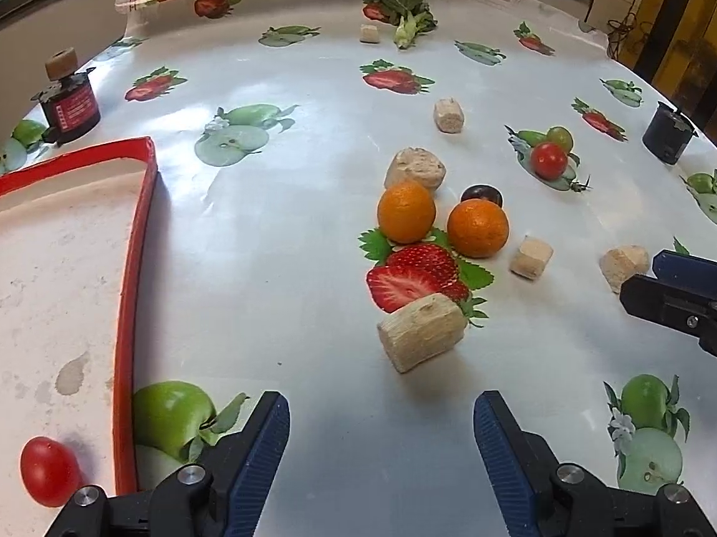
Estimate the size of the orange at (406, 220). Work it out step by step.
True size ~ 3.5 cm
Opposite edges: (406, 181), (406, 243)
Apparent size = 243 - 181 = 62 px
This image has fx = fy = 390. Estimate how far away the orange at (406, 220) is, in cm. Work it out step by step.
Depth = focal length * true size / apparent size = 390 * 3.5 / 62 = 22.0 cm
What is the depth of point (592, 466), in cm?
16.4
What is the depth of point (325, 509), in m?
0.144
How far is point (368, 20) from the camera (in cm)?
46.8
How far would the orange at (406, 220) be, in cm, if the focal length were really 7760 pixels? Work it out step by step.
Depth = focal length * true size / apparent size = 7760 * 3.5 / 62 = 438.1 cm
